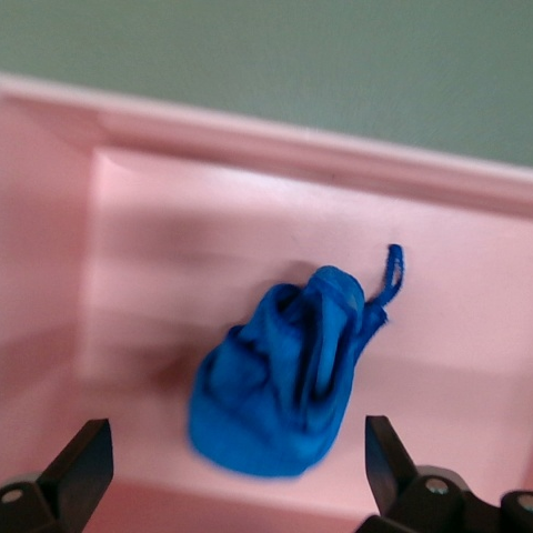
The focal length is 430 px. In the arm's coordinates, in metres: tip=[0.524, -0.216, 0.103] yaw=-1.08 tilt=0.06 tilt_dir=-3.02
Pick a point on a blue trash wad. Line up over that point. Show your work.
Blue trash wad: pixel (287, 383)
Spot straight below the gripper: (250, 345)
Error right in the picture ≈ 0.021 m
Error up in the picture ≈ -0.011 m
Picture right, in the arm's axes = (cos(yaw), sin(yaw)) = (cos(-1.08), sin(-1.08)) = (0.471, -0.882)
Picture up, in the arm's axes = (-sin(yaw), cos(yaw)) = (0.882, 0.471)
Move = error right * picture right + error up * picture up = 0.021 * (0.471, -0.882) + (-0.011) * (0.882, 0.471) = (0.000, -0.024) m
Target = tip + move = (0.524, -0.216) + (0.000, -0.024) = (0.524, -0.240) m
Distance to move = sqrt(0.000^2 + (-0.024)^2) = 0.024 m
Lined up to begin with (within 0.02 m)? 0.024 >= 0.02, so no
